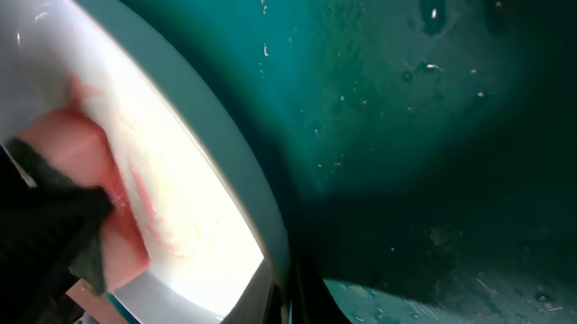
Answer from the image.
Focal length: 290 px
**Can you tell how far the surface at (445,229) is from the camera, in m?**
Estimated at 0.065 m.

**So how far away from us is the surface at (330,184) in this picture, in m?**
I'd say 0.076 m.

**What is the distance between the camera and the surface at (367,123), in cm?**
Approximately 6.3 cm.

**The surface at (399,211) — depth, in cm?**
The depth is 6.9 cm.

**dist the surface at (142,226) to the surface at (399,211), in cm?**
Roughly 13.6 cm in a straight line.

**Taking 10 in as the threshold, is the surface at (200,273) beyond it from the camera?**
no

